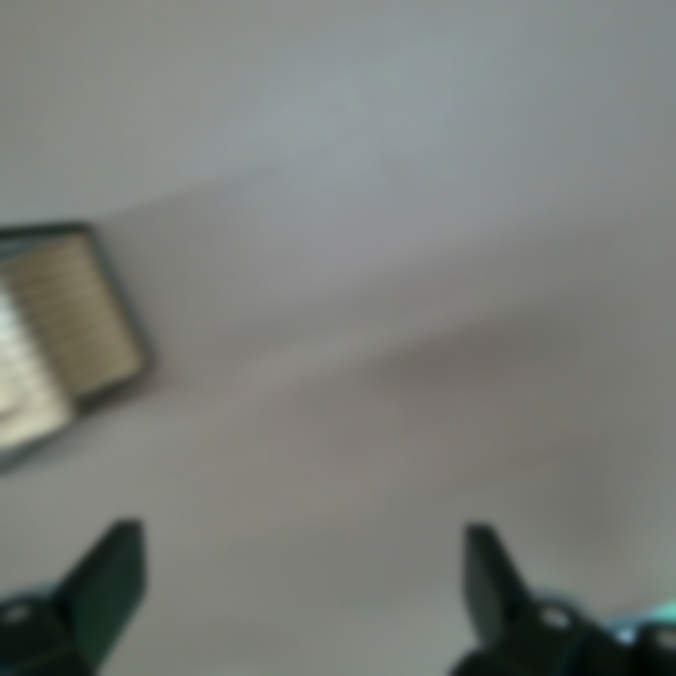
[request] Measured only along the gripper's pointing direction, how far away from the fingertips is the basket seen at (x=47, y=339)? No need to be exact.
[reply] 11 in
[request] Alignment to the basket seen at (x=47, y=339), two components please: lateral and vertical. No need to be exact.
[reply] Left: 9 in and up: 1 in
